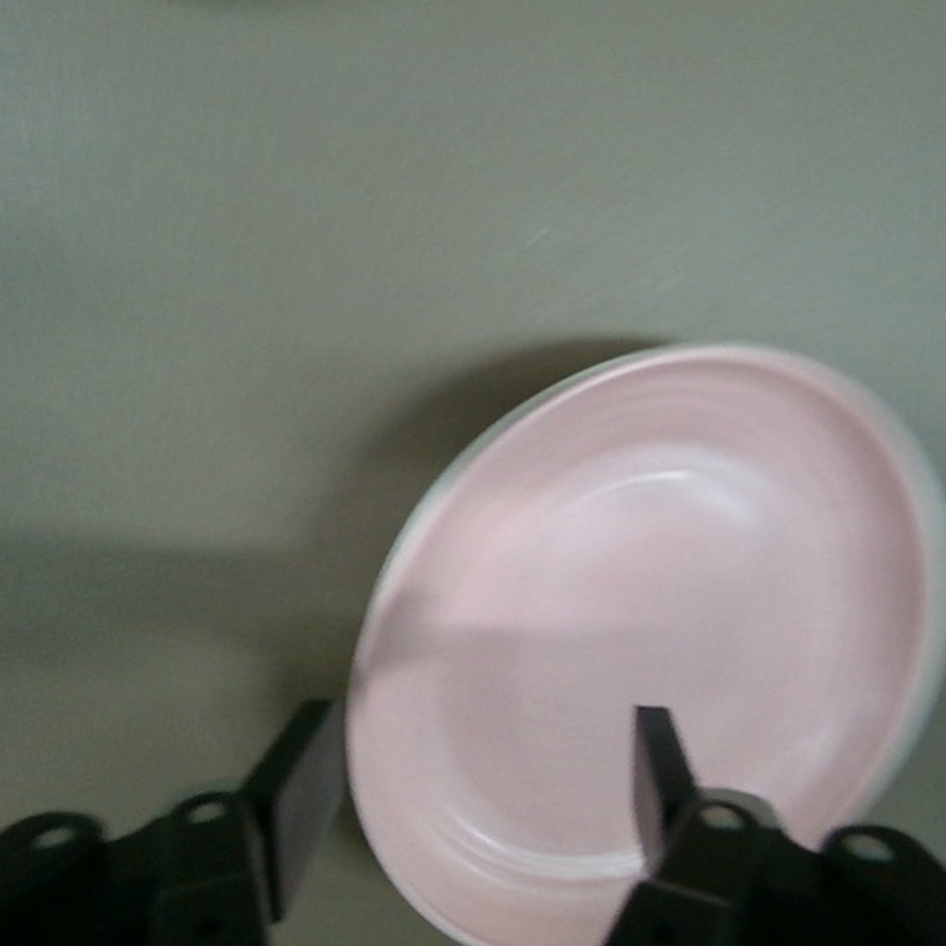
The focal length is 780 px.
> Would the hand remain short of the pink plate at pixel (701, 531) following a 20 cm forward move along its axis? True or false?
False.
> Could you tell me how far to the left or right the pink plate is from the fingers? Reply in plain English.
6.0 cm right, roughly.
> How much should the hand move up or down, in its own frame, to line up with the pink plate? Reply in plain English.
Nudge it 4.0 cm up.
